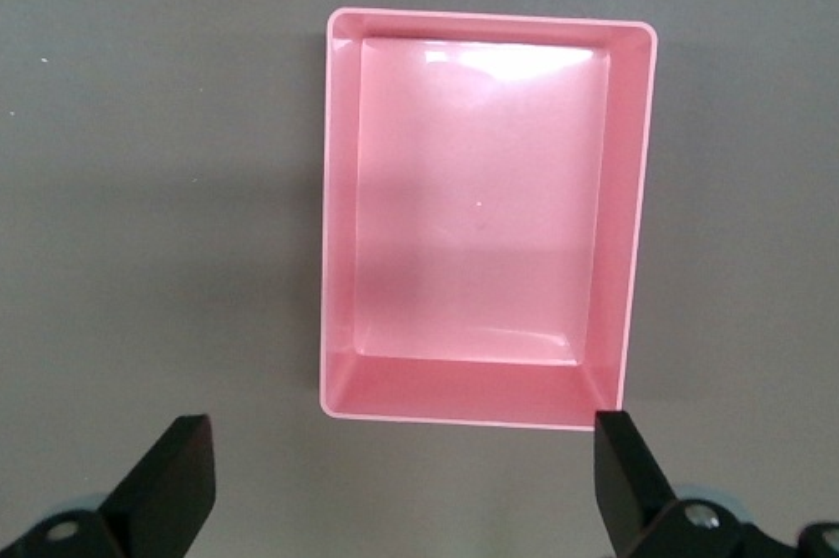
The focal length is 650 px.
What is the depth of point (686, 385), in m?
0.61
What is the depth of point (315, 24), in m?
0.57
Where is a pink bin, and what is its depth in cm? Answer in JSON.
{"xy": [485, 136], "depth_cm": 57.9}
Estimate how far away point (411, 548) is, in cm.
64.4
